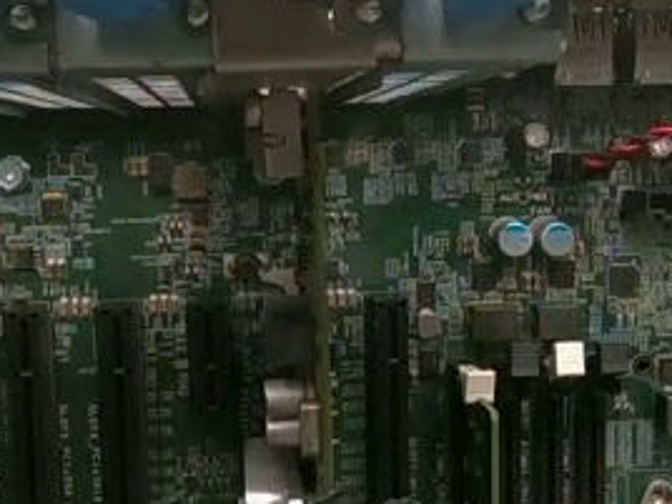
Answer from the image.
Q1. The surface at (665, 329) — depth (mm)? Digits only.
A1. 240

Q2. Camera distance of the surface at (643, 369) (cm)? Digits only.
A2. 24.0

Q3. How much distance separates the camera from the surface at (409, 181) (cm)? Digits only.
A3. 23.0

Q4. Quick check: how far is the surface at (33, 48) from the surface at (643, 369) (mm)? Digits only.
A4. 174

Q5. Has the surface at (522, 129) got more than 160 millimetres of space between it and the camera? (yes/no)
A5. yes

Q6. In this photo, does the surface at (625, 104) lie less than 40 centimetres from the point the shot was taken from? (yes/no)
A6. yes

